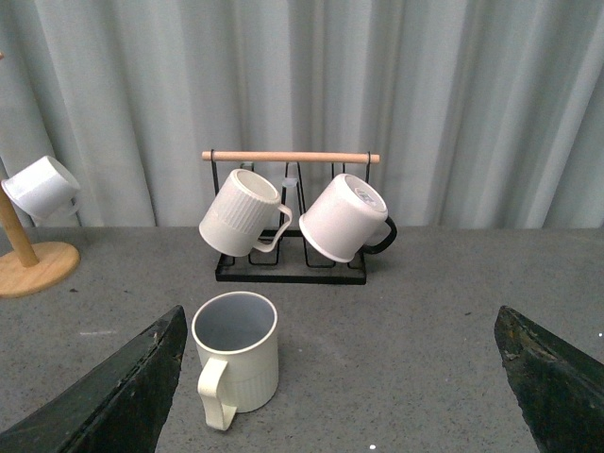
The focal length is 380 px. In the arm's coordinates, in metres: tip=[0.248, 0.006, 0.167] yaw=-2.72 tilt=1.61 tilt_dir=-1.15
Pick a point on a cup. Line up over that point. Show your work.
Cup: pixel (238, 364)
Spot straight below the gripper: below the image
Offset right in the image ≈ -0.072 m
Offset up in the image ≈ 0.163 m
Image right, in the arm's axes = (cos(yaw), sin(yaw)) = (cos(-2.72), sin(-2.72)) = (-0.912, -0.409)
Image up, in the arm's axes = (-sin(yaw), cos(yaw)) = (0.409, -0.912)
Move = offset right × image right + offset up × image up = -0.072 × (-0.912, -0.409) + 0.163 × (0.409, -0.912) = (0.132, -0.119) m
Target = tip + move = (0.248, 0.006) + (0.132, -0.119) = (0.380, -0.113) m
Length of the move = √(0.132² + (-0.119)²) = 0.178 m
Lined up before moving (within 0.02 m)? 0.178 ≥ 0.02, so no
